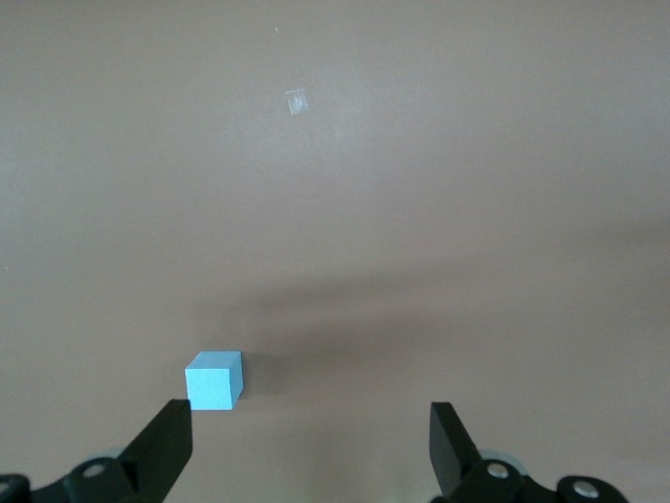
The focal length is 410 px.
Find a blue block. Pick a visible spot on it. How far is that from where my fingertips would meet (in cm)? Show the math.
Where the fingertips would meet: pixel (312, 409), depth ≈ 16.4 cm
Blue block: pixel (215, 385), depth ≈ 53.4 cm
Ahead = object depth - fingertip depth = 53.4 - 16.4 = 37.0 cm
Right of the fingertips ≈ -15.2 cm
Down from the fingertips ≈ 10.8 cm
Straight-line distance = sqrt(ahead^2 + right^2 + down^2) = sqrt(37.0^2 + (-15.2)^2 + 10.8^2) = 41.4 cm
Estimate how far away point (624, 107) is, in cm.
53.3
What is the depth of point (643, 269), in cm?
57.8
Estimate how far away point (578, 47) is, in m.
0.519
